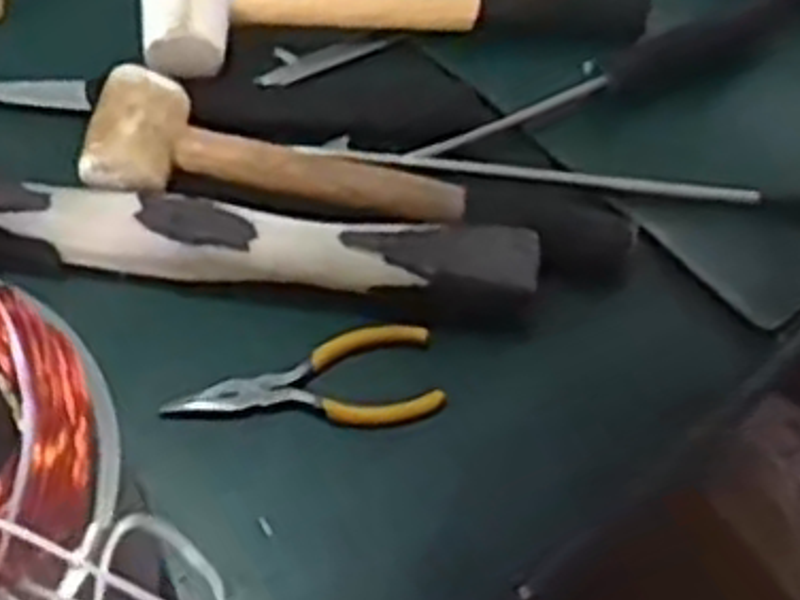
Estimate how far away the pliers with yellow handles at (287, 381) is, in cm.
54.7
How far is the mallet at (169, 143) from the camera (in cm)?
58.1
